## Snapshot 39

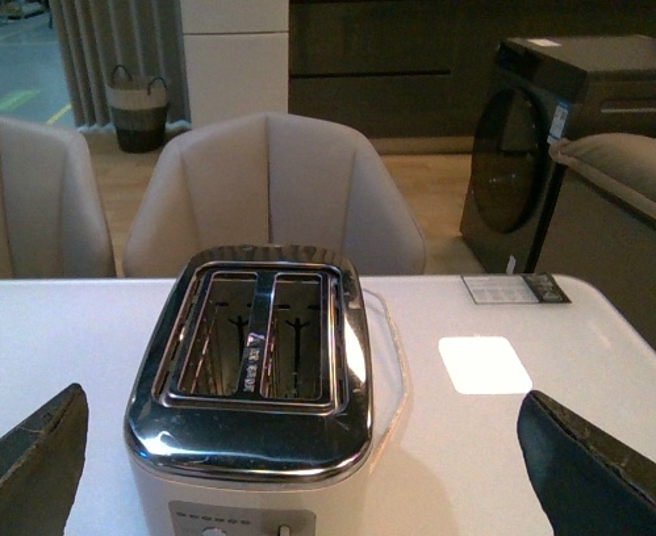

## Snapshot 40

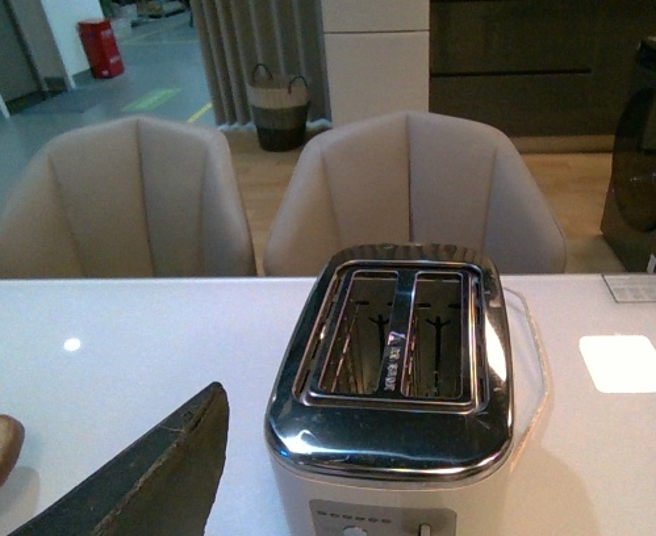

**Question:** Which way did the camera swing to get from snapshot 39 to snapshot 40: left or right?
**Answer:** Left.

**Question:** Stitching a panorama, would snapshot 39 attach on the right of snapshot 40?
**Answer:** Yes.

